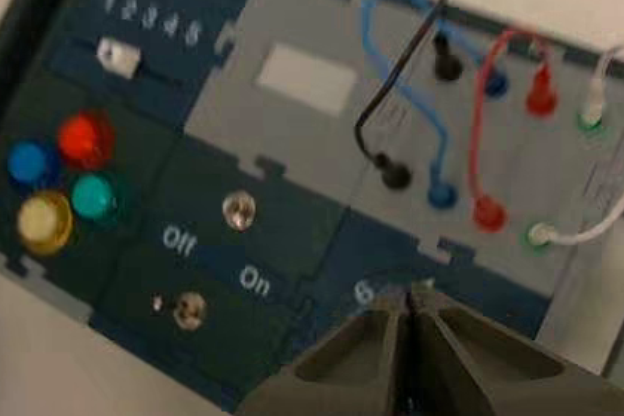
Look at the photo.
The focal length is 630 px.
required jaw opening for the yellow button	2.8 centimeters
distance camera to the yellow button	32.4 centimeters
